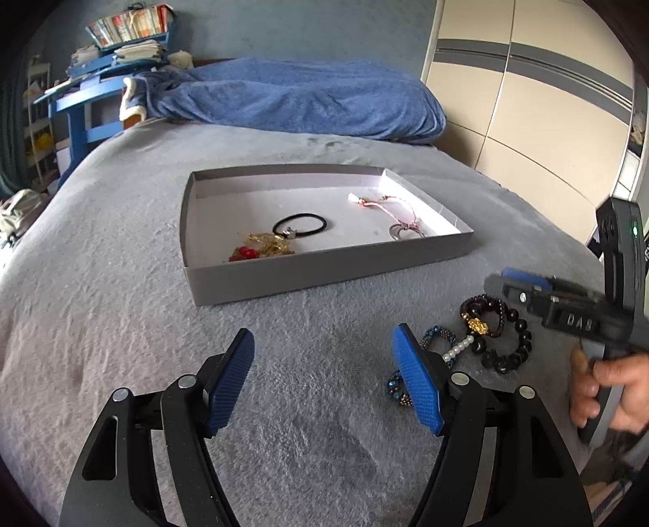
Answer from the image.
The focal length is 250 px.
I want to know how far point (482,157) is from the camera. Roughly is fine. 126 cm
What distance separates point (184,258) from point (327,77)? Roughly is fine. 115 cm
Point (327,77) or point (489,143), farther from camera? point (489,143)
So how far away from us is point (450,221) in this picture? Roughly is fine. 28 cm
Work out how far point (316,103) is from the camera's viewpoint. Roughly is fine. 82 cm
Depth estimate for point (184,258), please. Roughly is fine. 14 cm
